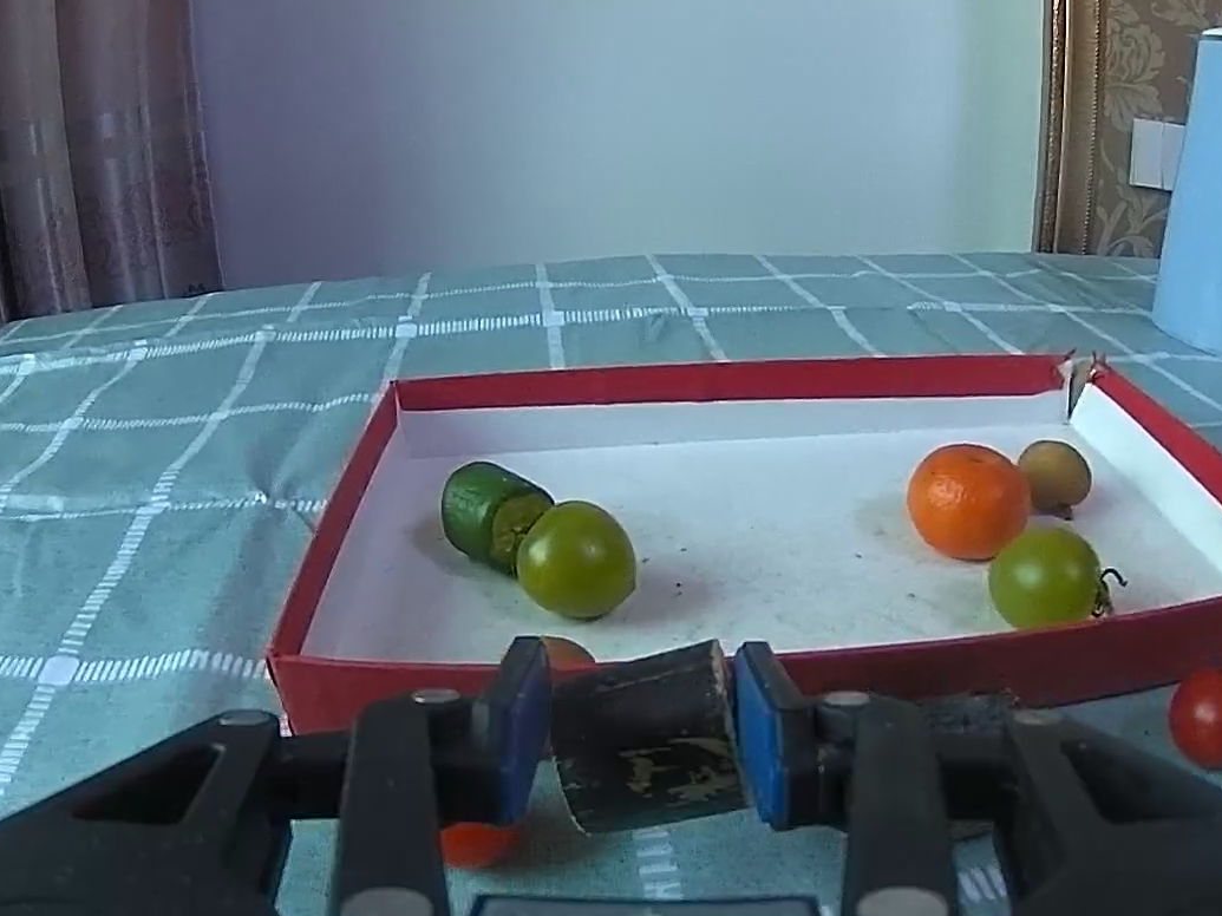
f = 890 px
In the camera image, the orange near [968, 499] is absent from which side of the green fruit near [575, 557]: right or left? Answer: left
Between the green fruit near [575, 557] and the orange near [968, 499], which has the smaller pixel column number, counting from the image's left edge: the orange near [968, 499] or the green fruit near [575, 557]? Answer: the green fruit
